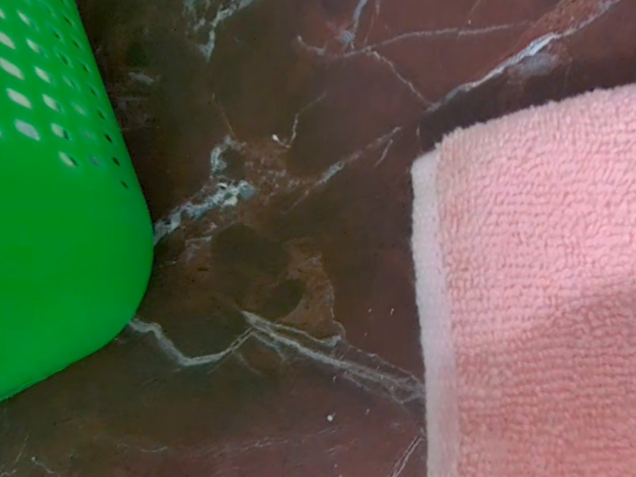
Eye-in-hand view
1. I want to know how far the surface at (192, 94) is from the surface at (566, 269). Give it in centimeters.
approx 13.5 centimetres
2. From where this photo was taken, how far away is the surface at (566, 269) in centimeters?
Estimated at 13.5 centimetres.
3. How long would a straight line from the surface at (219, 111) to the surface at (389, 474) be in centimeters?
Straight line: 12.2 centimetres.
4. Taking depth into account, what's the distance between the surface at (216, 85) and the surface at (257, 341) in centimeters?
They're about 7.9 centimetres apart.
